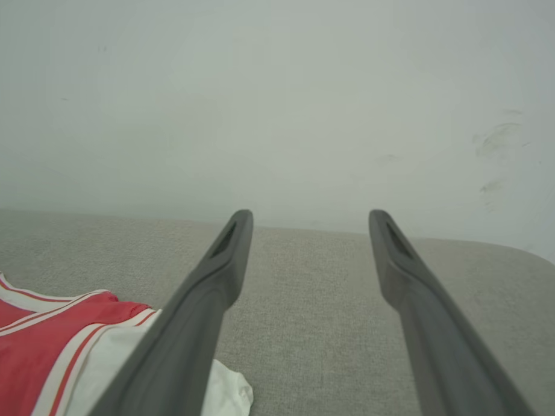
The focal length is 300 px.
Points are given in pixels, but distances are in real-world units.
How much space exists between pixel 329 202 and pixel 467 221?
28.4 cm

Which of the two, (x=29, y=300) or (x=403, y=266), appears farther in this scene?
(x=29, y=300)

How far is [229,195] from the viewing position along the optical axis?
2.066 ft

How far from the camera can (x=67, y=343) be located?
0.204 m

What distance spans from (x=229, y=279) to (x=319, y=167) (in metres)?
0.505

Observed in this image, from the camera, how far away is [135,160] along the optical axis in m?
0.632

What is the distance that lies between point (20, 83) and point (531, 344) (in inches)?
35.49

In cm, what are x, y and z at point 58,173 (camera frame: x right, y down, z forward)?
(-47.9, -7.6, 67.9)

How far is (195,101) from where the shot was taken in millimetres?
560

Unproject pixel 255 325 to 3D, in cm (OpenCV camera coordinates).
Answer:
(-1.9, 10.4, 26.4)

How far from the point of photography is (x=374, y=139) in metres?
0.530

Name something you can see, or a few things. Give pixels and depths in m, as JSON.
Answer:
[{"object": "plain pale wall", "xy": [310, 96], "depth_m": 0.520}]

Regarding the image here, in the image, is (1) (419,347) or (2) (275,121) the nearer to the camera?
(1) (419,347)

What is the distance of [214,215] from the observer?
2.148 ft

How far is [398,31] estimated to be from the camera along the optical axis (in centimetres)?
45.3

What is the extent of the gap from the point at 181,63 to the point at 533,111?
632 mm

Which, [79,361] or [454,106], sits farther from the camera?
[454,106]

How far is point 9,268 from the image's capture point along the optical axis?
13.82 inches
